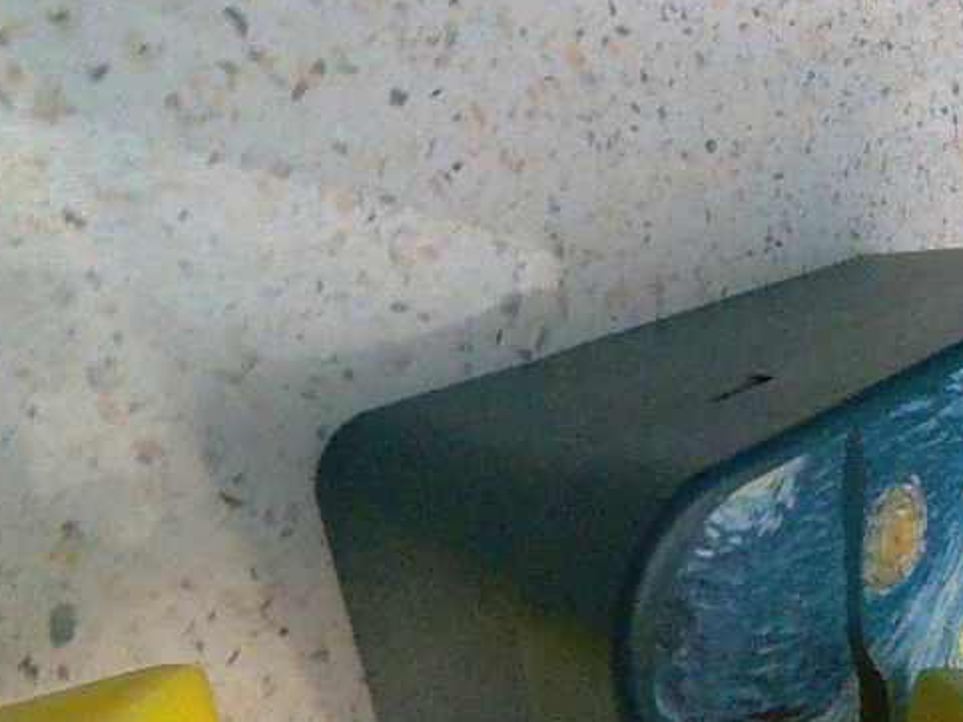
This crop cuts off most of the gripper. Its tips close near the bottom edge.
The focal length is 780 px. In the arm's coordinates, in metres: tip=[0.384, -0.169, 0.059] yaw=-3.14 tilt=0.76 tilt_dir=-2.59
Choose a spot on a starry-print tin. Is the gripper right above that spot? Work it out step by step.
Starry-print tin: pixel (507, 525)
Going straight down, the gripper lands at: (554, 708)
Offset right in the image ~ -0.010 m
Offset up in the image ~ 0.024 m
Image right, in the arm's axes = (cos(yaw), sin(yaw)) = (cos(-3.14), sin(-3.14)) = (-1.000, -0.002)
Image up, in the arm's axes = (-sin(yaw), cos(yaw)) = (0.002, -1.000)
Move = offset right * image right + offset up * image up = -0.010 * (-1.000, -0.002) + 0.024 * (0.002, -1.000) = (0.010, -0.024) m
Goal = tip + move = (0.384, -0.169) + (0.010, -0.024) = (0.394, -0.193) m
Length of the move = sqrt(0.010**2 + (-0.024)**2) = 0.026 m
Lined up (within 0.02 m)? 0.026 >= 0.02, so no
